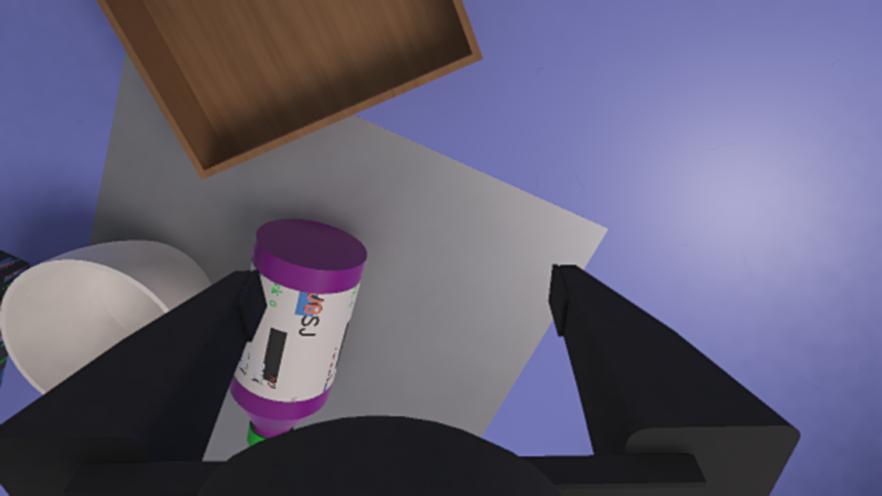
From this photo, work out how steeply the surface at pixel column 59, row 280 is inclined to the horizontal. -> About 77 degrees
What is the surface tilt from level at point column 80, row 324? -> About 74 degrees
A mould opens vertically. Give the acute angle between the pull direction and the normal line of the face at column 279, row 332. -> About 3 degrees
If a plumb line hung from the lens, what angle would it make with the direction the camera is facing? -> About 22 degrees
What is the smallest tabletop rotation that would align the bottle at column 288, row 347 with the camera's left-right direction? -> About 73 degrees
